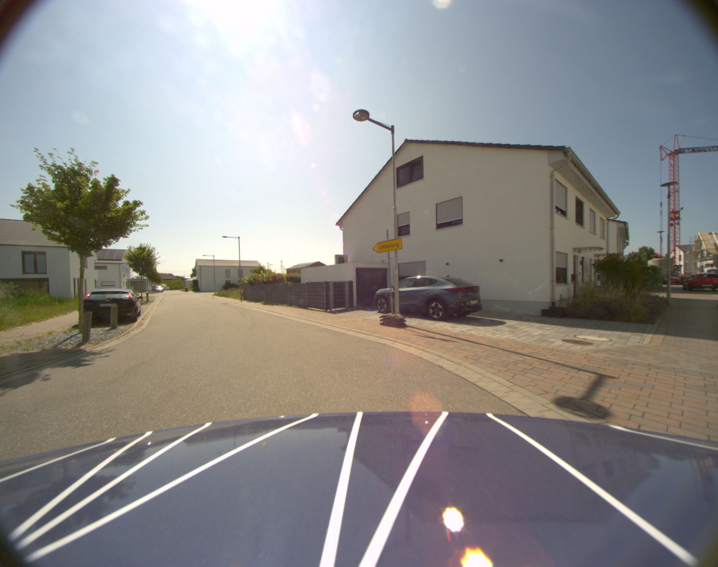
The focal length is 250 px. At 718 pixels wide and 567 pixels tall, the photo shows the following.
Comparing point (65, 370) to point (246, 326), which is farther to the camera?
point (246, 326)

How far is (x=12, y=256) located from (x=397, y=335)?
4092 cm

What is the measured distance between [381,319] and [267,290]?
12655 millimetres

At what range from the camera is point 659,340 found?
20.2 ft

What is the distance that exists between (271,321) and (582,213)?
1649 centimetres

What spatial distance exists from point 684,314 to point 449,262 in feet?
29.7

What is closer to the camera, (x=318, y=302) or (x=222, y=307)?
(x=318, y=302)

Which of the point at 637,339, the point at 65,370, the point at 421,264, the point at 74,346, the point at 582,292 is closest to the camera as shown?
the point at 65,370

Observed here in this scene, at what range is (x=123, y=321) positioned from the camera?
11.1 m

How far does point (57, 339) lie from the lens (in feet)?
27.5

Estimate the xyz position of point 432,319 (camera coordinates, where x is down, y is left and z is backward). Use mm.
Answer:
(1165, -2521, -8797)

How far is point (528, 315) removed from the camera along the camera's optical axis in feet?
32.1

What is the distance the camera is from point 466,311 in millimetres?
8224

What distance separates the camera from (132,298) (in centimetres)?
1177

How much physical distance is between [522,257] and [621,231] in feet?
77.4

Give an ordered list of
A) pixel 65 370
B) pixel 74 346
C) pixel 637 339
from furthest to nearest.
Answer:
pixel 74 346, pixel 637 339, pixel 65 370

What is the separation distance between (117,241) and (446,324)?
448 inches

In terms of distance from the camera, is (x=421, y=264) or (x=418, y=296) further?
(x=421, y=264)

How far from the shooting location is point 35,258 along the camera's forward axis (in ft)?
92.6

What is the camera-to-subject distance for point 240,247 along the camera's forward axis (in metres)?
25.9

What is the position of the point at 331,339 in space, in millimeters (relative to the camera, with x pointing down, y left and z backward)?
(1520, 812, -7206)

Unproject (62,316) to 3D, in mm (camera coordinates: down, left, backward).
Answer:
(1665, 16528, -13988)

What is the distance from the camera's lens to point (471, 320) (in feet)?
31.5
